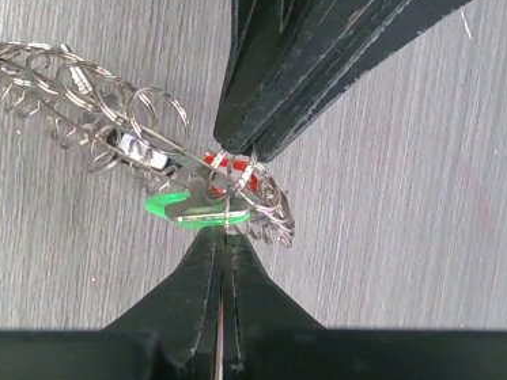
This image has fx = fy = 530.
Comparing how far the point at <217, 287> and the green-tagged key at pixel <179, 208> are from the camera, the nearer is the point at <217, 287>.
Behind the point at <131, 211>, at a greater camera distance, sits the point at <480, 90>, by 12.8 centimeters.
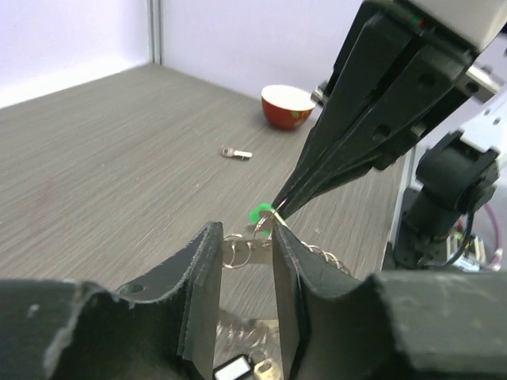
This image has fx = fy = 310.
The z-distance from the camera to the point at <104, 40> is 73.1 centimeters.
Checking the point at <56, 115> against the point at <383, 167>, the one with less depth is the point at <383, 167>.
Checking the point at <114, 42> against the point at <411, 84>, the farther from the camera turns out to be the point at <114, 42>.
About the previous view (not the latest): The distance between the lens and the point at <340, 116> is 37.0 centimeters.
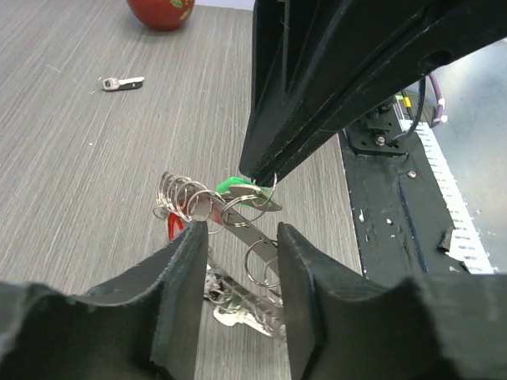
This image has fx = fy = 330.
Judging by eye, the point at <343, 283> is 7.8 centimeters from the camera.
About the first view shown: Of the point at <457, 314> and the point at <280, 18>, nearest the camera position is the point at <280, 18>.
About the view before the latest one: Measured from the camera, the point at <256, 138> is 62.2 centimeters away.
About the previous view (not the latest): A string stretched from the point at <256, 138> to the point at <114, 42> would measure 45.8 centimeters.
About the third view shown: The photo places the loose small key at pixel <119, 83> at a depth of 42.5 centimeters.
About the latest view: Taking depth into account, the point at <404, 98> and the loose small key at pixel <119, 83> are 39.5 centimeters apart.
